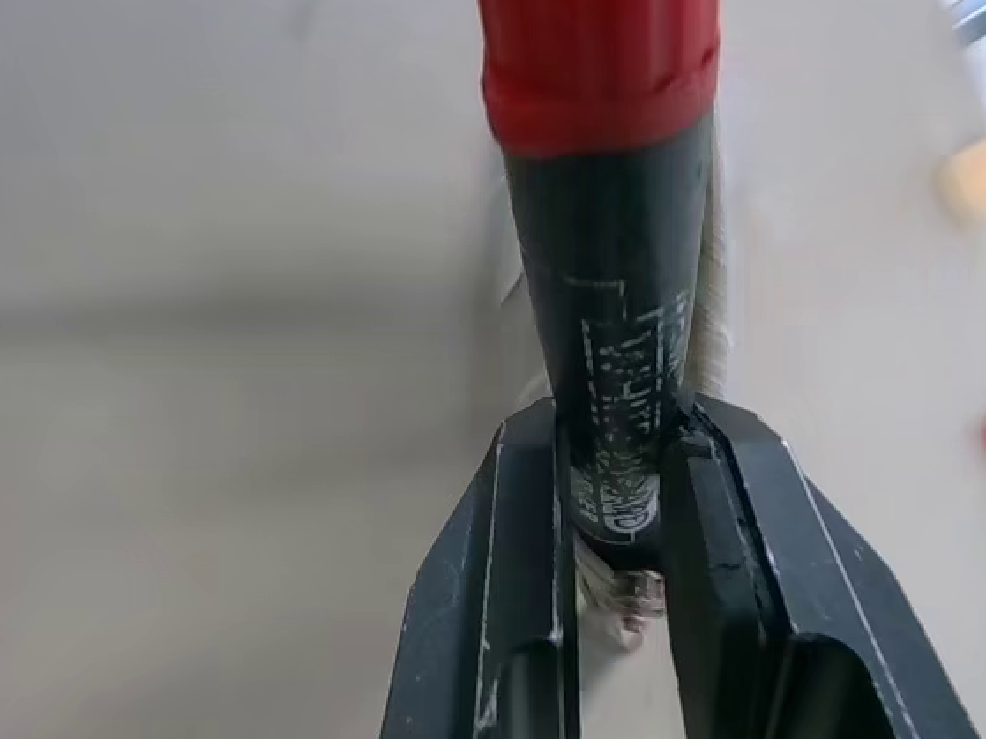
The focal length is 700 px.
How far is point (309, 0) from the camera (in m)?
0.222
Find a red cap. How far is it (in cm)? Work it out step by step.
Position in the image: (602, 37)
Endpoints: (484, 43), (718, 43)
Span in pixels = 718 - 484 = 234 px
Actual span ≈ 1.8 cm
Distance from the camera = focal length * actual span / span in pixels = 700 * 1.8 / 234 = 5.4 cm
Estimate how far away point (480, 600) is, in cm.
6.2
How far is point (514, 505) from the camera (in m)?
0.070
